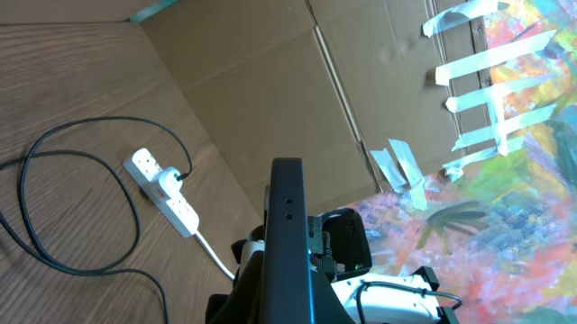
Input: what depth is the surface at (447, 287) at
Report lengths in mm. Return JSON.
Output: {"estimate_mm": 1302}
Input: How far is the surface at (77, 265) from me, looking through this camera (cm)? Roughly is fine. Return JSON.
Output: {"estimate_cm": 39}
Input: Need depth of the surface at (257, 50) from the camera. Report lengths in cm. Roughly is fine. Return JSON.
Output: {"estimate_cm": 83}
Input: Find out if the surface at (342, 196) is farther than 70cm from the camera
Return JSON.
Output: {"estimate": true}
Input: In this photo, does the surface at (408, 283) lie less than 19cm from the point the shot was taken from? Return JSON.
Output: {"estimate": false}
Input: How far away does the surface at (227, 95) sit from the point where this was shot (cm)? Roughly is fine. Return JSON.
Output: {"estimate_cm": 89}
